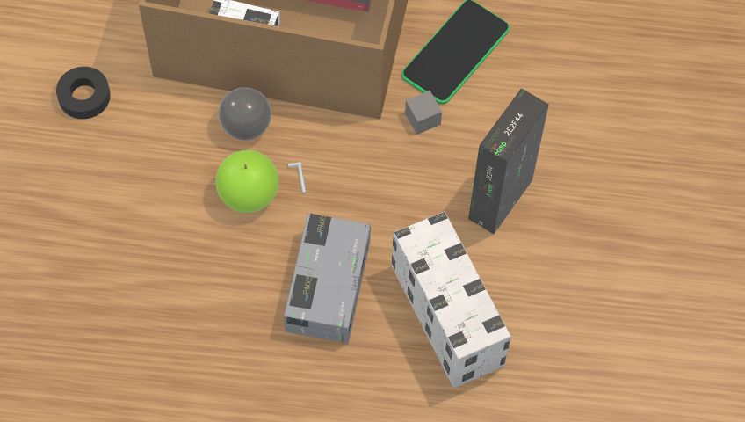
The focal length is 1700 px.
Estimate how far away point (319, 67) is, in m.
2.085
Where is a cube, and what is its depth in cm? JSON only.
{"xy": [423, 112], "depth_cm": 213.8}
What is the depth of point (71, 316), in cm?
204.7
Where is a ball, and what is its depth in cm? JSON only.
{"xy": [244, 113], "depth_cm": 210.1}
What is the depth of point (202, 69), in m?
2.149
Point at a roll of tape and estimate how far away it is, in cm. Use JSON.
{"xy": [77, 81], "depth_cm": 217.3}
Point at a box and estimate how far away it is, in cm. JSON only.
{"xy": [507, 160], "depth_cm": 192.6}
